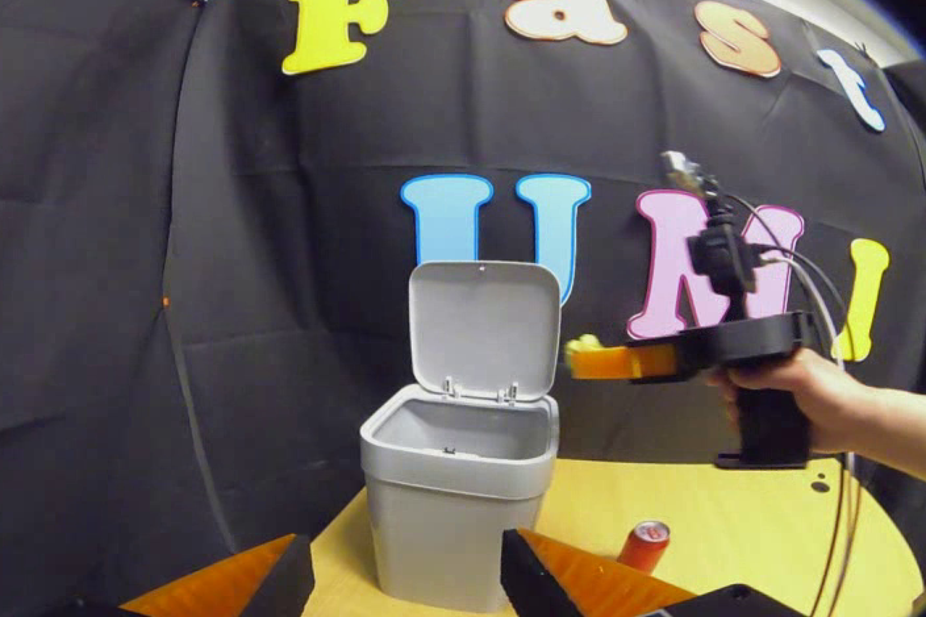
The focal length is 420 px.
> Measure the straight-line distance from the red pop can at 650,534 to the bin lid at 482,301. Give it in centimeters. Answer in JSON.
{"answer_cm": 42.9}
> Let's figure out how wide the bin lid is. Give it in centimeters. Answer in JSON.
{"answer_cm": 19.0}
